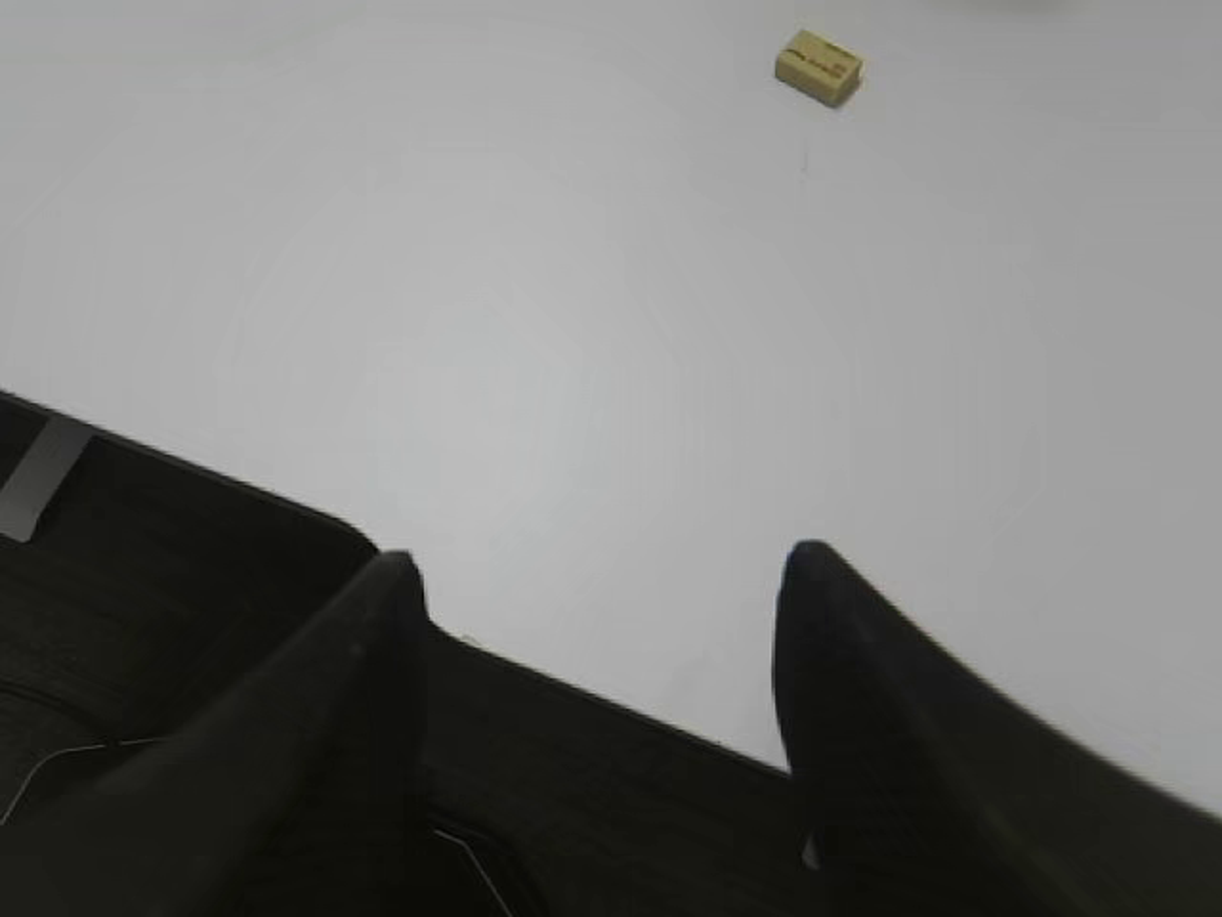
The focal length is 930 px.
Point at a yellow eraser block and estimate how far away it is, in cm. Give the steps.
Pixel: (812, 65)
Endpoints: (785, 50), (854, 87)
Apparent span = sqrt((854 - 785)**2 + (87 - 50)**2) = 78 px
Physical span ~ 3.3 cm
Distance = focal length * physical span / apparent span = 930 * 3.3 / 78 = 39.3 cm
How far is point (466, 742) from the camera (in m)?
0.991
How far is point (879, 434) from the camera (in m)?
0.338
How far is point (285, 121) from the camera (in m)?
0.407
